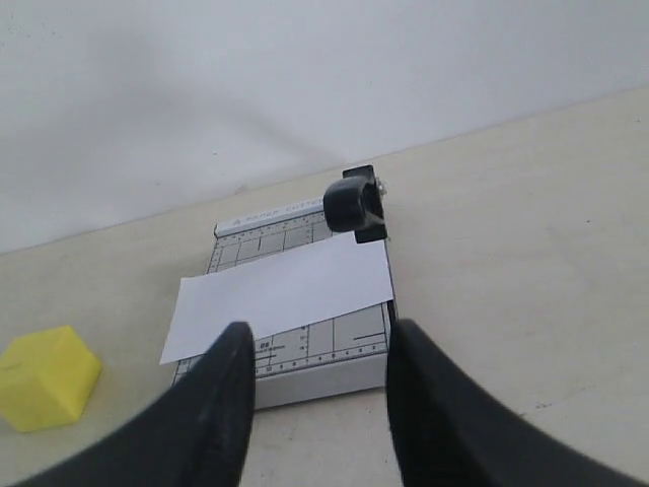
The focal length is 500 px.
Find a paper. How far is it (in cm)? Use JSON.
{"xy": [330, 278], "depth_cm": 44.2}
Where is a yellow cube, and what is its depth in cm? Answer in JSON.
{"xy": [51, 370], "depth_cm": 43.7}
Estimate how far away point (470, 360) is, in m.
0.38
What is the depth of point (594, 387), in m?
0.33
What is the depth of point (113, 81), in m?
0.62
